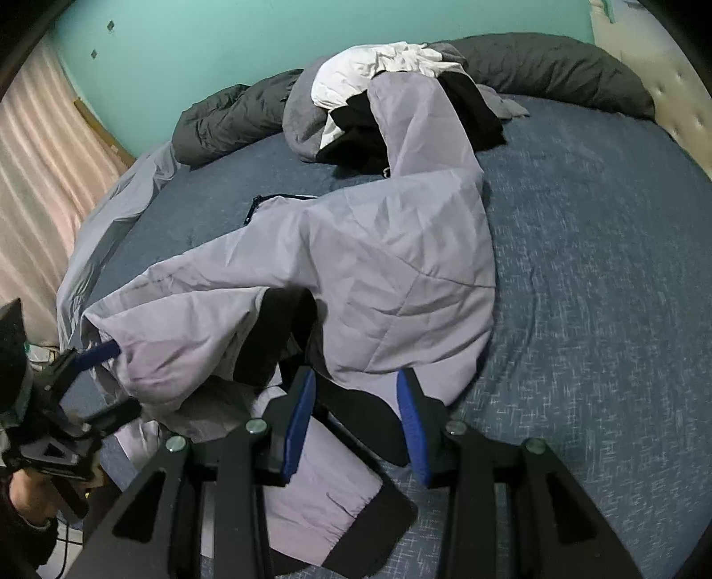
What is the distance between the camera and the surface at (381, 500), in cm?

18.2 cm.

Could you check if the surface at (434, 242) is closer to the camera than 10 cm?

Nope.

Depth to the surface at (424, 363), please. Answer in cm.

23.4 cm.

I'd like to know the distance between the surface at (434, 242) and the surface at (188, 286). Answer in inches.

11.3 in.

